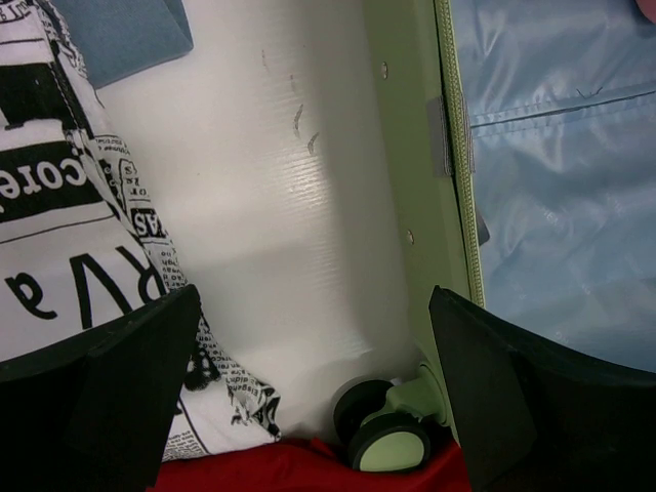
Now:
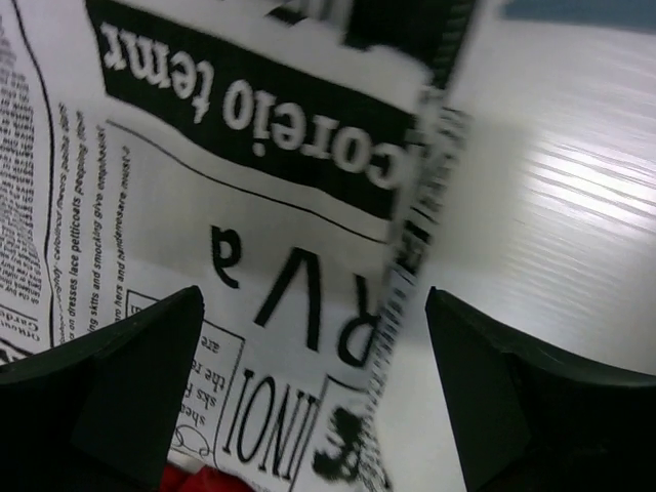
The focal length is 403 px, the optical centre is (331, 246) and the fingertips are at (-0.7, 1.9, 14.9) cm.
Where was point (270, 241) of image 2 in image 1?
[52, 264]
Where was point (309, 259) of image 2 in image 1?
[85, 260]
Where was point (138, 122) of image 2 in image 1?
out of view
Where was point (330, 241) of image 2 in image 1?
[86, 237]
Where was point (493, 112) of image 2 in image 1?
[136, 132]
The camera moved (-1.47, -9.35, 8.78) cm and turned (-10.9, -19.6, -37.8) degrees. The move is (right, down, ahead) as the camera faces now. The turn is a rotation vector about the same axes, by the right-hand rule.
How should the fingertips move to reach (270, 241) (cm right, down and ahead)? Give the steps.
Same point in image 1: (52, 264)
Lens distortion: small
Corrected for the turn = (52, 264) rotated by (10.9, 19.6, 37.8) degrees = (271, 78)
Disparity in y = 78 − 241 = -163 px
Pixels from centre = 78 − 246 = -168 px
Depth = (focal length × move down − pixels from centre × move ahead) ÷ disparity = (403 × (-9.35) − (-168) × 8.78) ÷ (-163) = (-3768.05 − (-1475.04)) ÷ (-163) = -2293.01 ÷ (-163) = 14.1 cm
Right of the camera = (x − centre x) × depth ÷ focal length = (270 − 331) × 14.1 ÷ 403 = -2.1 cm
Down from the camera = (y − centre y) × depth ÷ focal length = (241 − 246) × 14.1 ÷ 403 = -0.2 cm
Offset = (right, down, depth) − fingertips = (-2.1, -0.2, 14.1) − (-0.7, 1.9, 14.9) = (-1.4, -2.1, -0.8) cm
Between the fingers? no
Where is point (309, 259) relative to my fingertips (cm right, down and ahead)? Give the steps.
Same point in image 1: (85, 260)
Lens distortion: small
Corrected for the turn = (85, 260) rotated by (10.9, 19.6, 37.8) degrees = (294, 90)
Disparity in y = 90 − 259 = -169 px
Pixels from centre = 90 − 246 = -156 px
Depth = (focal length × move down − pixels from centre × move ahead) ÷ disparity = (403 × (-9.35) − (-156) × 8.78) ÷ (-169) = (-3768.05 − (-1369.68)) ÷ (-169) = -2398.37 ÷ (-169) = 14.2 cm
Right of the camera = (x − centre x) × depth ÷ focal length = (309 − 331) × 14.2 ÷ 403 = -0.8 cm
Down from the camera = (y − centre y) × depth ÷ focal length = (259 − 246) × 14.2 ÷ 403 = 0.5 cm
Offset = (right, down, depth) − fingertips = (-0.8, 0.5, 14.2) − (-0.7, 1.9, 14.9) = (-0.1, -1.4, -0.7) cm
Between the fingers? maybe
